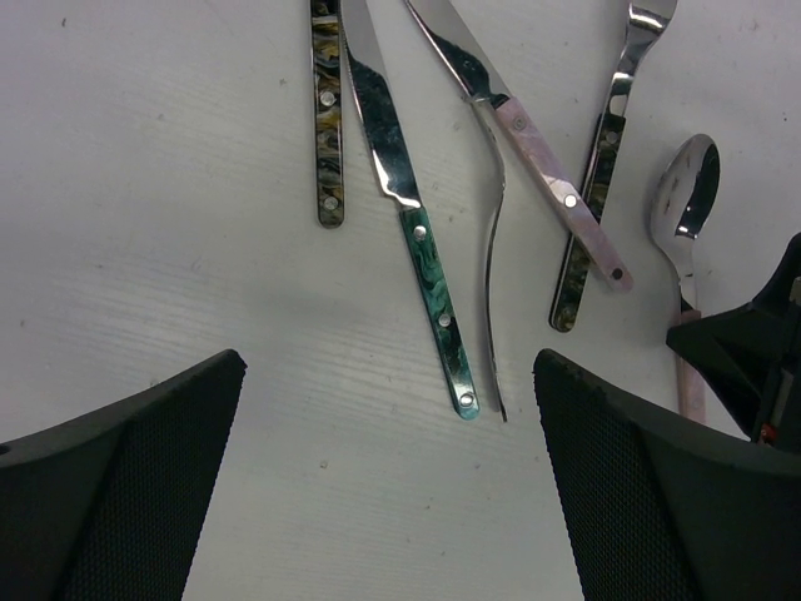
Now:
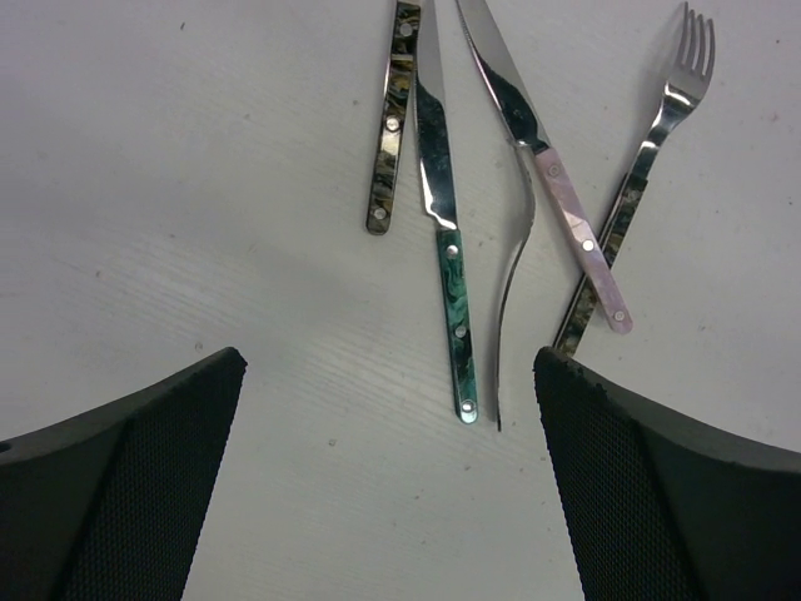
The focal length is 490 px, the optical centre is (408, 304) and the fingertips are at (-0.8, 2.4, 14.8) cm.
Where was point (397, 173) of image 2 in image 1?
[343, 154]
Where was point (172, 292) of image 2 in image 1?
[112, 329]
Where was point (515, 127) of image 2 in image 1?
[468, 80]
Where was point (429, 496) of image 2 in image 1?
[441, 503]
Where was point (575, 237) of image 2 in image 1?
[554, 194]
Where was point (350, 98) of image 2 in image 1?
[275, 78]
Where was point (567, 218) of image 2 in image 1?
[542, 174]
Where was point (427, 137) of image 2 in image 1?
[370, 108]
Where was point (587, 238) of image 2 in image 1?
[568, 193]
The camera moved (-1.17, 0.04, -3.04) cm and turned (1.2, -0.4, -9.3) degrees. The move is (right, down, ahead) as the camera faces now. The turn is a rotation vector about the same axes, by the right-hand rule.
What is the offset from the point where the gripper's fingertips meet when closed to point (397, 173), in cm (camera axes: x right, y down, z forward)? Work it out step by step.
Same point in image 1: (343, 154)
Lens distortion: small
With the camera's turn undone = (343, 154) rotated by (-1.2, 0.4, 9.3) degrees = (371, 157)
Shift in x = 371 - 397 = -26 px
Pixels from centre = 371 - 408 = -37 px
Depth = (focal length * move right - pixels from centre * move ahead) / shift = (490 * (-1.17) - (-37) * (-3.04)) / (-26) = (-573.3 - 112.48) / (-26) = -685.78 / (-26) = 26.4 cm
Right of the camera = (x - centre x) * depth / focal length = (397 - 408) * 26.4 / 490 = -0.6 cm
Down from the camera = (y - centre y) * depth / focal length = (173 - 304) * 26.4 / 490 = -7.1 cm
Offset = (right, down, depth) - fingertips = (-0.6, -7.1, 26.4) - (-0.8, 2.4, 14.8) = (0.2, -9.5, 11.6) cm
Between the fingers? no
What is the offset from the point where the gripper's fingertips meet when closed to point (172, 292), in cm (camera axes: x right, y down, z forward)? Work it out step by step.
Same point in image 1: (112, 329)
Lens distortion: small
With the camera's turn undone = (112, 329) rotated by (-1.2, 0.4, 9.3) degrees = (116, 291)
Shift in x = 116 - 172 = -56 px
Pixels from centre = 116 - 408 = -292 px
Depth = (focal length * move right - pixels from centre * move ahead) / shift = (490 * (-1.17) - (-292) * (-3.04)) / (-56) = (-573.3 - 887.68) / (-56) = -1460.98 / (-56) = 26.1 cm
Right of the camera = (x - centre x) * depth / focal length = (172 - 408) * 26.1 / 490 = -12.6 cm
Down from the camera = (y - centre y) * depth / focal length = (292 - 304) * 26.1 / 490 = -0.6 cm
Offset = (right, down, depth) - fingertips = (-12.6, -0.6, 26.1) - (-0.8, 2.4, 14.8) = (-11.8, -3.0, 11.3) cm
Between the fingers? no
